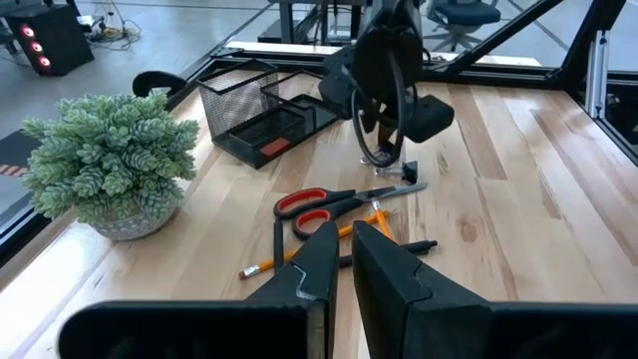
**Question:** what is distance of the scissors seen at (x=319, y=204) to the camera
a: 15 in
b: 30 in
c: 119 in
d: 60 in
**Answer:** a

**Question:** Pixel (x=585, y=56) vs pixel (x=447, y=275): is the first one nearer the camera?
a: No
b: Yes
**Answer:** a

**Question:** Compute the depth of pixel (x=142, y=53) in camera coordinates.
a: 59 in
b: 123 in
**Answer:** b

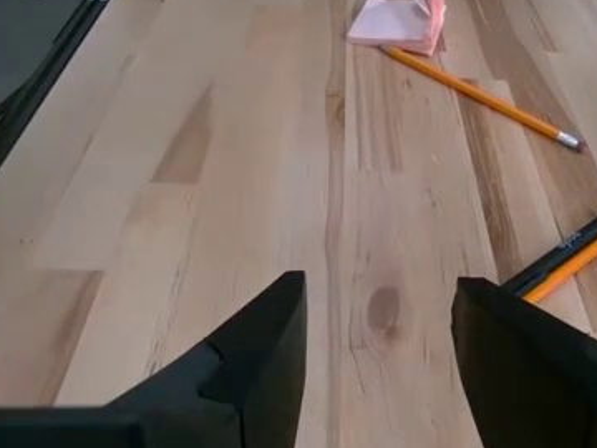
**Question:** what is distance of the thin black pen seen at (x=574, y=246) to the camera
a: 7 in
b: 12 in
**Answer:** b

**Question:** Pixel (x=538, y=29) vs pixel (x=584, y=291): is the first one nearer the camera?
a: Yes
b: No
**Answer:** b

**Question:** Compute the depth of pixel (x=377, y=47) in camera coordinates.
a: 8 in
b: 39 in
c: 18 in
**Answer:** c

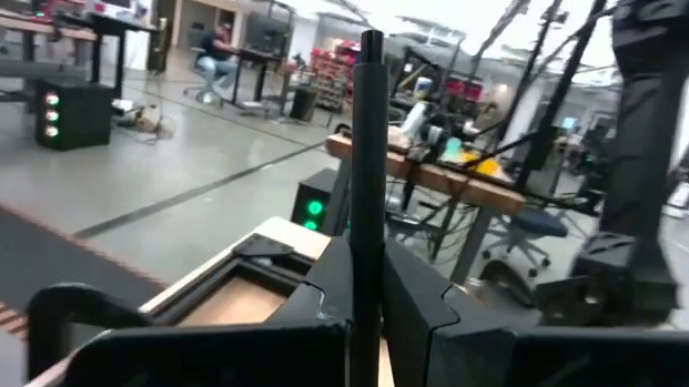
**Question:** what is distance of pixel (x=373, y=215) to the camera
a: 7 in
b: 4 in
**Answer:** b

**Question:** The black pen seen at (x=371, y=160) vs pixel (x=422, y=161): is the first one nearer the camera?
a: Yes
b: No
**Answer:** a

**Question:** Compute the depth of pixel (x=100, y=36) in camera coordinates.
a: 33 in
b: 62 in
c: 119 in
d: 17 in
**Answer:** c

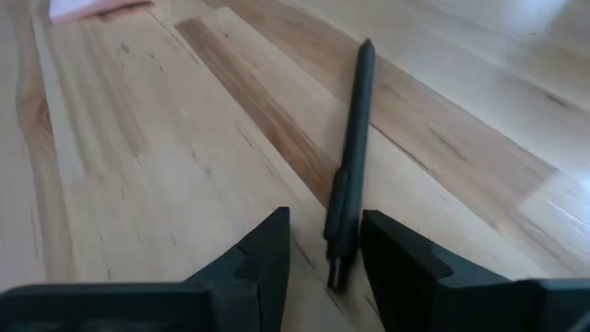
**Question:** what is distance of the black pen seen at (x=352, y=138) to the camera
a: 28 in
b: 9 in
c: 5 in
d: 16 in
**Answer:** c

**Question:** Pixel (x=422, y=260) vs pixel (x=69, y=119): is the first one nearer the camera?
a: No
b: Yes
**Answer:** b

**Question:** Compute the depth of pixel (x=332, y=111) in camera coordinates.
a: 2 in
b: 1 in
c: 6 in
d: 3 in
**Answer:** c

